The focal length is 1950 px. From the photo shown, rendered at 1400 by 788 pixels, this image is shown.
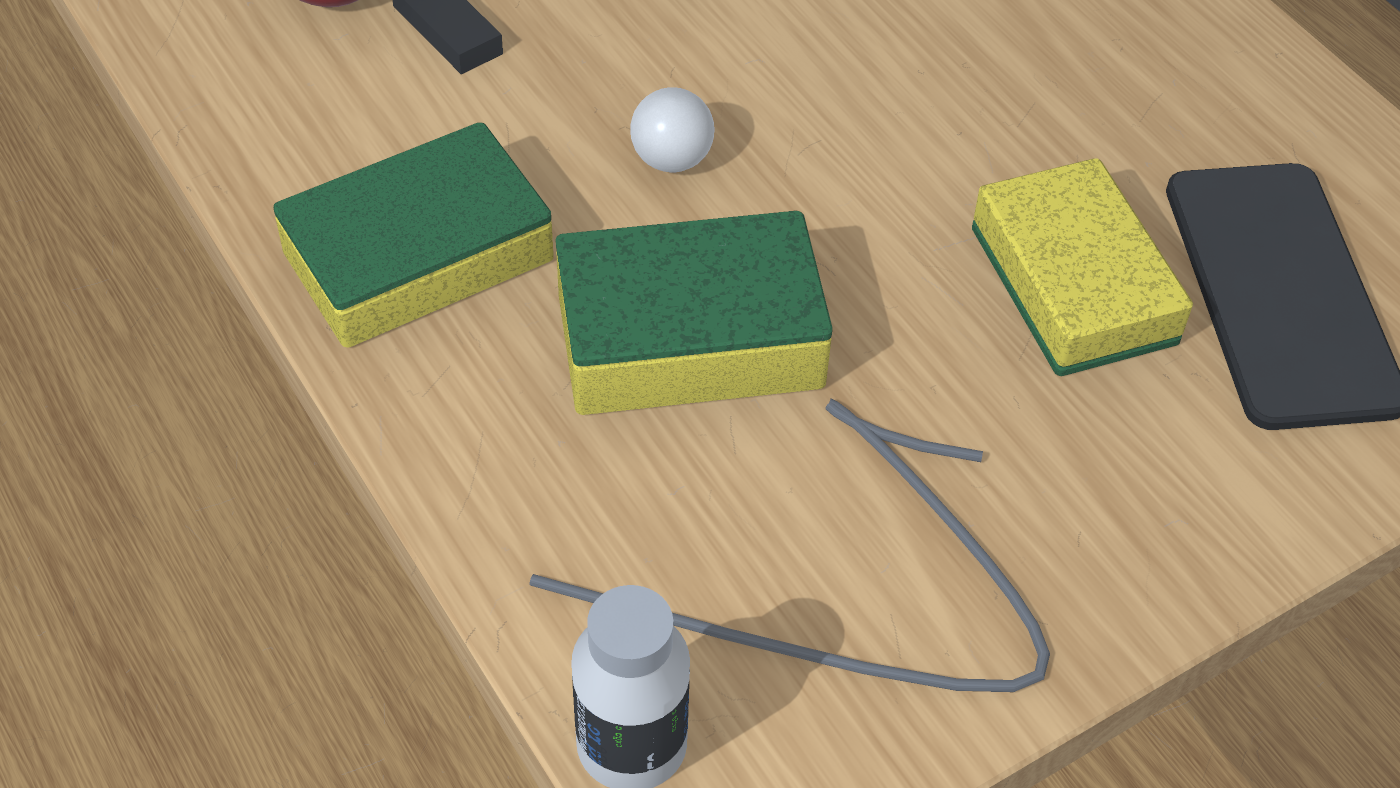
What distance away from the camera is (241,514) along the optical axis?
1785 millimetres

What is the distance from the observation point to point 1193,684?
2.614 feet

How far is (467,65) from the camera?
973 mm

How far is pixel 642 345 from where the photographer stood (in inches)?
32.24

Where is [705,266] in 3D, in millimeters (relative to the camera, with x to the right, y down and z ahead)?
(2, -55, 847)

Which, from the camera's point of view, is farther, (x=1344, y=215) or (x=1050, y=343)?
(x=1344, y=215)

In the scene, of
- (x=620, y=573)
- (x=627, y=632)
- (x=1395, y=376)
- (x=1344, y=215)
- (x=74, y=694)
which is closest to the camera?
(x=627, y=632)

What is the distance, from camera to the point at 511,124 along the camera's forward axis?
95.4cm

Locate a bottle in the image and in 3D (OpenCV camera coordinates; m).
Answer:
[631,690], at (-0.024, 0.104, 0.685)

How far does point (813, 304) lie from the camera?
83.5 cm

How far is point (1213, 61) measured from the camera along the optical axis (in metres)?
0.99

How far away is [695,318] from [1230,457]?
0.24 metres

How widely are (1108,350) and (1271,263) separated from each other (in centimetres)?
10.0

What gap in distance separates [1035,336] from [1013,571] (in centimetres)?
12.5

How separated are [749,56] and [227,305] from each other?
3.518ft

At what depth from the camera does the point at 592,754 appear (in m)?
0.73

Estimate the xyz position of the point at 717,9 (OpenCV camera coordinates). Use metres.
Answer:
(0.009, -0.198, 1.008)

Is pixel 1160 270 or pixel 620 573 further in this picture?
pixel 1160 270
